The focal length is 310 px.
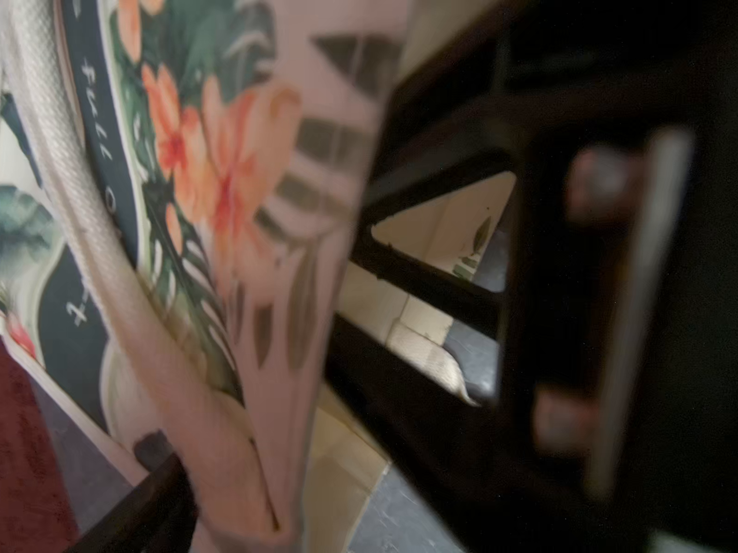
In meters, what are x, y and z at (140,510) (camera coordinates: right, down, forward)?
(-0.049, 0.047, 0.063)

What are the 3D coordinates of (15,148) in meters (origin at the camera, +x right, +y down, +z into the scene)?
(-0.171, -0.058, 0.135)

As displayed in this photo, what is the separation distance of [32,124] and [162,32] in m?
0.079

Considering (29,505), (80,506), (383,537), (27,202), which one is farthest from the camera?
(29,505)

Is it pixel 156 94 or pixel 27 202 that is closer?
pixel 156 94

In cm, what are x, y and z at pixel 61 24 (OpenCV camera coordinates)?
(-10.3, -7.9, 9.5)

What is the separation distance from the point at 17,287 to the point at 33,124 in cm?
9.7

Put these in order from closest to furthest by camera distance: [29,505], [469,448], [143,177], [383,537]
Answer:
[469,448], [143,177], [383,537], [29,505]

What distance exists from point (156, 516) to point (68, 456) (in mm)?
461

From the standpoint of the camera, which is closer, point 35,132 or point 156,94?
point 156,94

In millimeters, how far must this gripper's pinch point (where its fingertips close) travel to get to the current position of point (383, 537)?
169

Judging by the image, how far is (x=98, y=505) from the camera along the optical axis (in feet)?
1.093

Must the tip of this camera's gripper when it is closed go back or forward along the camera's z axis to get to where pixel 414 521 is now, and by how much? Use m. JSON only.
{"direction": "forward", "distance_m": 0.114}

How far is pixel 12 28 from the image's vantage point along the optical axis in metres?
0.095

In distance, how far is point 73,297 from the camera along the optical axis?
0.124 m

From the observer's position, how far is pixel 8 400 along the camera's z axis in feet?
1.303

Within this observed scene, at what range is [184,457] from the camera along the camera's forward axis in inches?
3.12

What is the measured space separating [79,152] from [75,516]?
476 millimetres

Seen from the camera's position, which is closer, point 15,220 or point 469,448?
point 469,448

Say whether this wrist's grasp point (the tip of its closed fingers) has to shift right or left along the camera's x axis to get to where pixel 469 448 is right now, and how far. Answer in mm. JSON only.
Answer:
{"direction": "right", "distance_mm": 22}

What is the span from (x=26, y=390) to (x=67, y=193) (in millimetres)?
538

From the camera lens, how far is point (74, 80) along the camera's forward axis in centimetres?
9.5

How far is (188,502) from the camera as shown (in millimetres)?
76

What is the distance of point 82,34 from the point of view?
0.289 ft

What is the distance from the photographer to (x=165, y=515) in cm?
6.7

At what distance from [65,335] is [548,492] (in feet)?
0.616

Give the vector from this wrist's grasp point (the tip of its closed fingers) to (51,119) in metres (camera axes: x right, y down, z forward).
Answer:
(-0.104, -0.102, 0.004)
